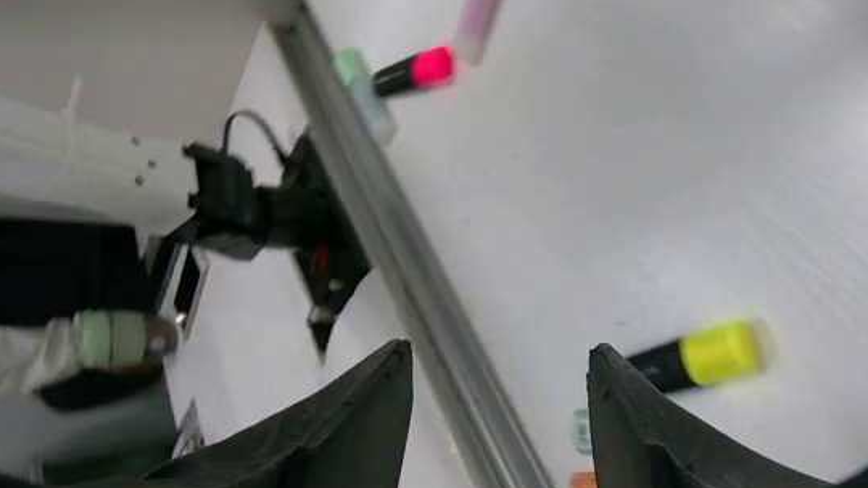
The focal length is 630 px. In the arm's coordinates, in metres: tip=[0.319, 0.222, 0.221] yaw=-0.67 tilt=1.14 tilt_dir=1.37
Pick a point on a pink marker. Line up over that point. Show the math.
Pink marker: at (485, 5)
Where the gripper would land: (824, 339)
Gap right in the image: about -0.226 m
Gap up in the image: about 0.238 m
Image right, in the arm's axes = (cos(yaw), sin(yaw)) = (cos(-0.67), sin(-0.67)) = (0.784, -0.621)
Image up, in the arm's axes = (-sin(yaw), cos(yaw)) = (0.621, 0.784)
Move = gap right * image right + gap up * image up = -0.226 * (0.784, -0.621) + 0.238 * (0.621, 0.784) = (-0.029, 0.327) m
Target = tip + move = (0.319, 0.222) + (-0.029, 0.327) = (0.290, 0.549) m
Distance to move = sqrt((-0.029)^2 + 0.327^2) = 0.328 m
Lined up already (within 0.02 m)? 0.328 >= 0.02, so no
